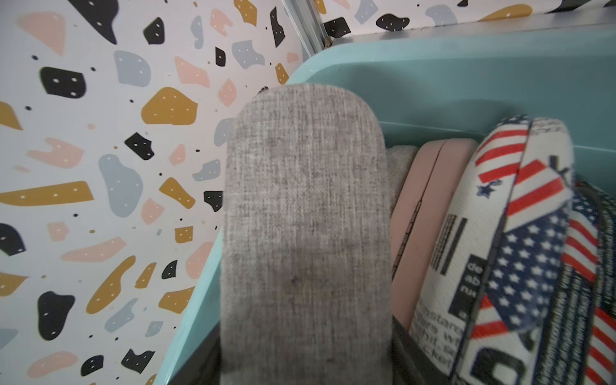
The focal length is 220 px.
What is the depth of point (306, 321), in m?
0.068
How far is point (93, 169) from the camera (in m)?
0.213
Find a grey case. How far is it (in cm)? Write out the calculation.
Location: (307, 233)
Endpoints: (223, 234), (389, 234)
Apparent span = 389 - 223 = 166 px
Real span ≈ 5.5 cm
Depth = focal length * real span / apparent span = 220 * 5.5 / 166 = 7.3 cm
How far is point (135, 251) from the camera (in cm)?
26.1
